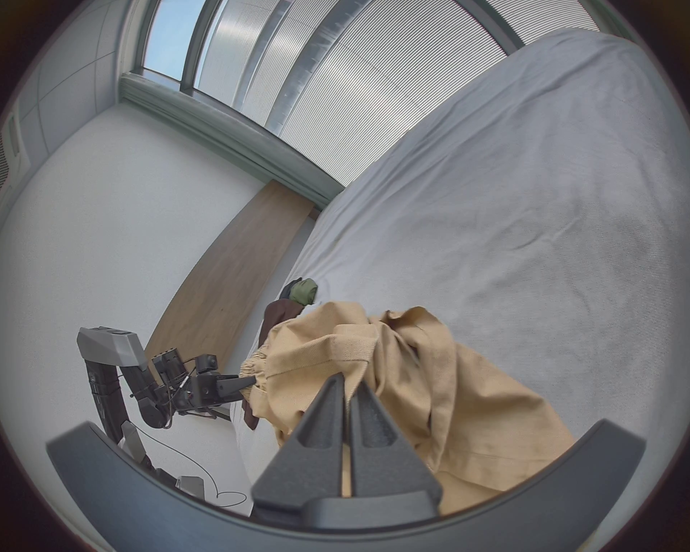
1. What's the range from the camera to the spot at 249,196?
The camera's distance to the spot at 249,196 comes out to 1216 mm.
2. Distance from the spot at 176,343 to the spot at 219,232?
The estimated distance from the spot at 176,343 to the spot at 219,232 is 679 mm.
3. The spot at 201,425 — depth?
In camera coordinates, the spot at 201,425 has a depth of 595 mm.
4. Tell me the distance from the viewpoint to the spot at 176,343.
The photo places the spot at 176,343 at a depth of 670 mm.
5. So how far away from us is the spot at 219,232 in this picture?
The spot at 219,232 has a depth from the camera of 1010 mm.
